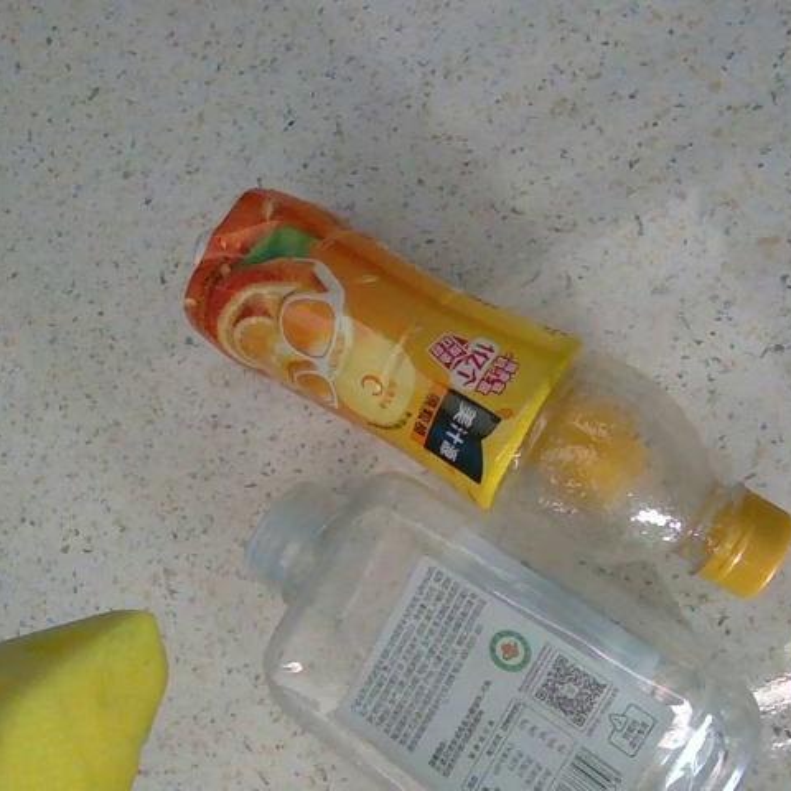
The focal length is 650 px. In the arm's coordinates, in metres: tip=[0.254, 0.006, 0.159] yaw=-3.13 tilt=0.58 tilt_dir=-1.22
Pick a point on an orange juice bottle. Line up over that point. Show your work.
Orange juice bottle: at (491, 396)
Where the gripper would land: (552, 545)
Error right in the image ≈ -0.014 m
Error up in the image ≈ 0.044 m
Image right, in the arm's axes = (cos(yaw), sin(yaw)) = (cos(-3.13), sin(-3.13)) = (-1.000, -0.012)
Image up, in the arm's axes = (-sin(yaw), cos(yaw)) = (0.012, -1.000)
Move = error right * image right + error up * image up = -0.014 * (-1.000, -0.012) + 0.044 * (0.012, -1.000) = (0.015, -0.044) m
New position = tip + move = (0.254, 0.006) + (0.015, -0.044) = (0.269, -0.038) m
Distance to move = sqrt(0.015^2 + (-0.044)^2) = 0.046 m
Lined up before the move (within 0.02 m)? 0.046 >= 0.02, so no
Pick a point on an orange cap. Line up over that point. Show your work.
Orange cap: at (752, 531)
Where the gripper would land: (552, 545)
Error right in the image ≈ 0.057 m
Error up in the image ≈ 0.005 m
Image right, in the arm's axes = (cos(yaw), sin(yaw)) = (cos(-3.13), sin(-3.13)) = (-1.000, -0.012)
Image up, in the arm's axes = (-sin(yaw), cos(yaw)) = (0.012, -1.000)
Move = error right * image right + error up * image up = 0.057 * (-1.000, -0.012) + 0.005 * (0.012, -1.000) = (-0.057, -0.006) m
New position = tip + move = (0.254, 0.006) + (-0.057, -0.006) = (0.197, 0.000) m
Distance to move = sqrt((-0.057)^2 + (-0.006)^2) = 0.057 m
Lined up before the move (within 0.02 m)? 0.057 >= 0.02, so no
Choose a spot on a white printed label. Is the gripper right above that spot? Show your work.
White printed label: at (473, 696)
Where the gripper would land: (552, 545)
Error right in the image ≈ -0.024 m
Error up in the image ≈ -0.044 m
Image right, in the arm's axes = (cos(yaw), sin(yaw)) = (cos(-3.13), sin(-3.13)) = (-1.000, -0.012)
Image up, in the arm's axes = (-sin(yaw), cos(yaw)) = (0.012, -1.000)
Move = error right * image right + error up * image up = -0.024 * (-1.000, -0.012) + (-0.044) * (0.012, -1.000) = (0.023, 0.044) m
New position = tip + move = (0.254, 0.006) + (0.023, 0.044) = (0.277, 0.050) m
Distance to move = sqrt(0.023^2 + 0.044^2) = 0.050 m
Lined up (within 0.02 m)? 0.050 >= 0.02, so no
